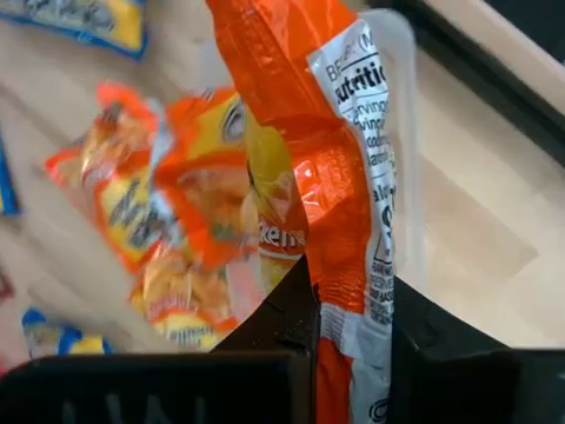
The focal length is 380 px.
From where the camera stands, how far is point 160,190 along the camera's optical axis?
201 millimetres

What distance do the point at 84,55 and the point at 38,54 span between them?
0.045 metres

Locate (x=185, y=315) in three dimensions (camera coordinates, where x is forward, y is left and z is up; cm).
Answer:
(30.4, 7.5, -8.1)

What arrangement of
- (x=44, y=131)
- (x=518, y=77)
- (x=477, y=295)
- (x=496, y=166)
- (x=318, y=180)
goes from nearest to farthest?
(x=318, y=180) < (x=518, y=77) < (x=496, y=166) < (x=477, y=295) < (x=44, y=131)

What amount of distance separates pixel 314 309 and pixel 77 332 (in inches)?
15.24

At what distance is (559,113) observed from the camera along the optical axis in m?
0.224

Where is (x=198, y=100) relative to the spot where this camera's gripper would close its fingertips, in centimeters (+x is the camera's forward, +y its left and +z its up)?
(6.9, 5.6, 6.9)

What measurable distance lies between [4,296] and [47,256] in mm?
78

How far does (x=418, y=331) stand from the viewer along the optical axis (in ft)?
0.205

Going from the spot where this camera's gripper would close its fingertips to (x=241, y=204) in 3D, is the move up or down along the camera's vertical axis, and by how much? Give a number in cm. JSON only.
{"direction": "up", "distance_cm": 2.3}

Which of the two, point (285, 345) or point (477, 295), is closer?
point (285, 345)

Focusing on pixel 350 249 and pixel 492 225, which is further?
pixel 492 225

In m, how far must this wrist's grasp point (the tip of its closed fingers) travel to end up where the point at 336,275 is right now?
0.030

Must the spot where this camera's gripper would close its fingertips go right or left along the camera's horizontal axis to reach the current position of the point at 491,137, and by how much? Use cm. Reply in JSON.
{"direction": "right", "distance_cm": 12.5}

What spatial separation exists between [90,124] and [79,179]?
0.067 metres

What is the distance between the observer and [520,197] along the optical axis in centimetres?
25.5

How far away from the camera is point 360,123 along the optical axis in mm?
75

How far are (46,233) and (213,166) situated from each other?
26.0cm

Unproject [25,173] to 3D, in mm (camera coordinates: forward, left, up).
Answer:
(365, 236, 35)

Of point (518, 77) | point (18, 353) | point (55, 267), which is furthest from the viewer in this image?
point (18, 353)

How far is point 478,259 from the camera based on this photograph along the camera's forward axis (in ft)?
0.896

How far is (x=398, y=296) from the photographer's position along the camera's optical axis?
0.076 metres

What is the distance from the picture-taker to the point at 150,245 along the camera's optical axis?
0.999 ft

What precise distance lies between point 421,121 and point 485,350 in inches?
9.10

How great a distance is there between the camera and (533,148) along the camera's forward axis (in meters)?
0.245

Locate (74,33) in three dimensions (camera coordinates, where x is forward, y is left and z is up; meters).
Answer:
(0.294, 0.154, 0.133)
